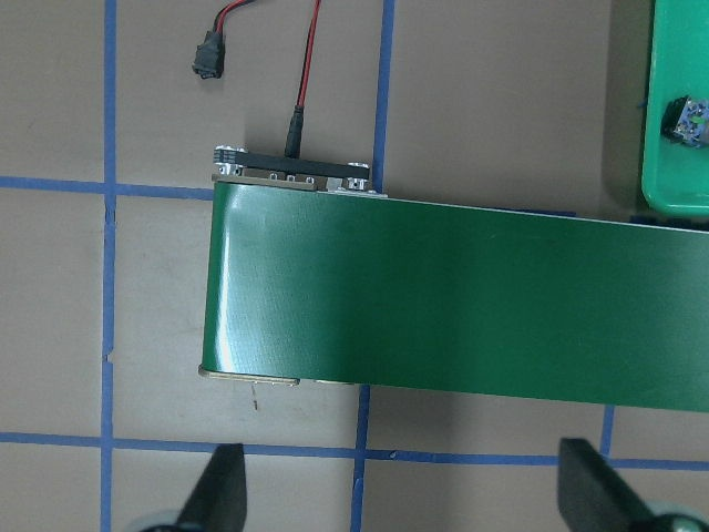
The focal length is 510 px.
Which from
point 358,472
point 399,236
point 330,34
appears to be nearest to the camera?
point 399,236

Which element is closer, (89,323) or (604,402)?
(604,402)

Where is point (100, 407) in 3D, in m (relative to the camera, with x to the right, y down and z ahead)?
(-0.241, 0.131, 0.481)

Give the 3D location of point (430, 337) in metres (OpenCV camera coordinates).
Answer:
(0.058, 0.055, 0.408)

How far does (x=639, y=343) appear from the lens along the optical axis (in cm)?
41.5

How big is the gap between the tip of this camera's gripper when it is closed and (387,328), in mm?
246

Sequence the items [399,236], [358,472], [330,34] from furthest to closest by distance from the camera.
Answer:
[358,472], [330,34], [399,236]

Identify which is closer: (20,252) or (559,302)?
(559,302)

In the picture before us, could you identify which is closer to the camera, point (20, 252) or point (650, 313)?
point (650, 313)

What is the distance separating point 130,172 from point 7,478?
0.32 m

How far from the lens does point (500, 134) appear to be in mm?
466

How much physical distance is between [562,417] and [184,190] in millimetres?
416

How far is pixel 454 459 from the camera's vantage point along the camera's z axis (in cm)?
50.0

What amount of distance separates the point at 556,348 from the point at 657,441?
0.644ft

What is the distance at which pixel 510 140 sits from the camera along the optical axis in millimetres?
466

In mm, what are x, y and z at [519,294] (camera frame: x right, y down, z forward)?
(128, 21, 407)

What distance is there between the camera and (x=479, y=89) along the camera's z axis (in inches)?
18.12

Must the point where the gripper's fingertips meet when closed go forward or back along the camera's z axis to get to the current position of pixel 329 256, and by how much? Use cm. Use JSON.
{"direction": "forward", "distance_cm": 23.9}

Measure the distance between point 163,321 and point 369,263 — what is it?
0.686ft

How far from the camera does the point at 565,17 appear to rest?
45.6 cm

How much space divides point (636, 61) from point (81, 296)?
21.51 inches

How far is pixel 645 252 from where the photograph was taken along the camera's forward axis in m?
0.41

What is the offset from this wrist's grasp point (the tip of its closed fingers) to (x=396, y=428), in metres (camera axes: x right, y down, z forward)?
(0.025, 0.097, 0.334)

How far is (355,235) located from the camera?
398mm

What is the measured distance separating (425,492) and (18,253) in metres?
0.44

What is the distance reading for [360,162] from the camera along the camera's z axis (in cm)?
46.3

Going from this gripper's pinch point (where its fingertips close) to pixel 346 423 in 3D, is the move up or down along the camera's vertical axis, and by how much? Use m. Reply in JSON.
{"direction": "down", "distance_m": 0.092}
